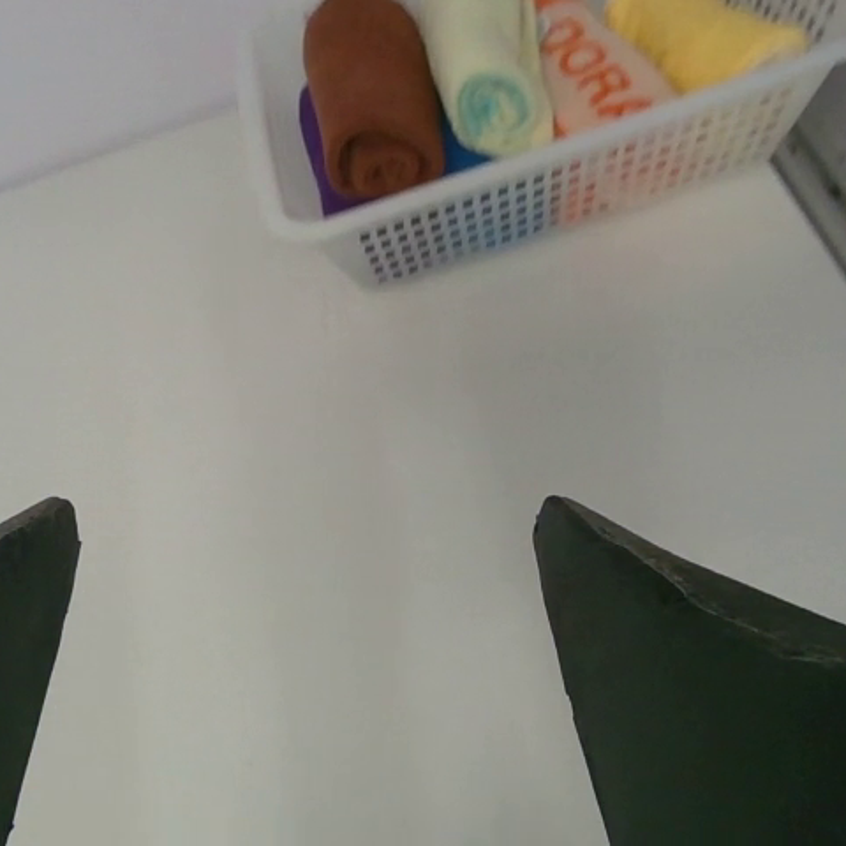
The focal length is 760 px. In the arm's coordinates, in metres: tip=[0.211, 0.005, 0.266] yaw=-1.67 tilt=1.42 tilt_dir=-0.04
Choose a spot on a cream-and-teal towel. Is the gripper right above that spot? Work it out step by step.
Cream-and-teal towel: pixel (485, 71)
Going straight down, the gripper lands at: (494, 713)
Gap right in the picture: about 0.046 m
Gap up in the picture: about 0.328 m
Picture right, in the arm's axes = (cos(yaw), sin(yaw)) = (cos(-1.67), sin(-1.67)) = (-0.099, -0.995)
Picture up, in the arm's axes = (-sin(yaw), cos(yaw)) = (0.995, -0.099)
Move = gap right * picture right + gap up * picture up = 0.046 * (-0.099, -0.995) + 0.328 * (0.995, -0.099) = (0.322, -0.078) m
New position = tip + move = (0.211, 0.005) + (0.322, -0.078) = (0.533, -0.073) m
Distance to move = sqrt(0.322^2 + (-0.078)^2) = 0.331 m
Lined up (within 0.02 m)? 0.331 >= 0.02, so no
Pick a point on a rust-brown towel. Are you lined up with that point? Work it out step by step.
Rust-brown towel: pixel (369, 92)
Going straight down, the gripper lands at: (494, 713)
Gap right in the picture: about -0.021 m
Gap up in the picture: about 0.334 m
Picture right, in the arm's axes = (cos(yaw), sin(yaw)) = (cos(-1.67), sin(-1.67)) = (-0.099, -0.995)
Picture up, in the arm's axes = (-sin(yaw), cos(yaw)) = (0.995, -0.099)
Move = gap right * picture right + gap up * picture up = -0.021 * (-0.099, -0.995) + 0.334 * (0.995, -0.099) = (0.334, -0.012) m
New position = tip + move = (0.211, 0.005) + (0.334, -0.012) = (0.545, -0.007) m
Distance to move = sqrt(0.334^2 + (-0.012)^2) = 0.334 m
Lined up (within 0.02 m)? 0.334 >= 0.02, so no
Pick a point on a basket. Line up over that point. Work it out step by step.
Basket: pixel (549, 194)
Going straight down, the gripper lands at: (494, 713)
Gap right in the picture: about 0.069 m
Gap up in the picture: about 0.286 m
Picture right, in the arm's axes = (cos(yaw), sin(yaw)) = (cos(-1.67), sin(-1.67)) = (-0.099, -0.995)
Picture up, in the arm's axes = (-sin(yaw), cos(yaw)) = (0.995, -0.099)
Move = gap right * picture right + gap up * picture up = 0.069 * (-0.099, -0.995) + 0.286 * (0.995, -0.099) = (0.278, -0.097) m
New position = tip + move = (0.211, 0.005) + (0.278, -0.097) = (0.489, -0.092) m
Distance to move = sqrt(0.278^2 + (-0.097)^2) = 0.294 m
Lined up before moving (within 0.02 m)? 0.294 >= 0.02, so no
